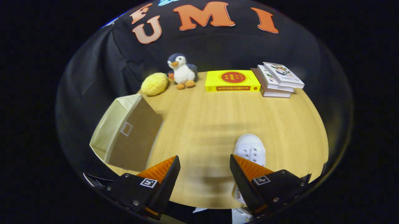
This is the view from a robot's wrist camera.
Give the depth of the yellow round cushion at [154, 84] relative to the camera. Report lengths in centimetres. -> 49.0
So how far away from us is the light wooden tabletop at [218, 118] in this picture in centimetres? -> 36.7
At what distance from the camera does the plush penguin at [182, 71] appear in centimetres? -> 47.2
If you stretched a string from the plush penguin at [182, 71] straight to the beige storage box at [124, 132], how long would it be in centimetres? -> 42.0
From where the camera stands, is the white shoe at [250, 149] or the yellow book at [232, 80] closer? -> white shoe
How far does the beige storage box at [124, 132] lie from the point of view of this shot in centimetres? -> 21.6
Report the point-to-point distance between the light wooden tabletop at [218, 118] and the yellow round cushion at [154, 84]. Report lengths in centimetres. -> 40.0
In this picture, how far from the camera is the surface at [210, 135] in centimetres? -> 33.0
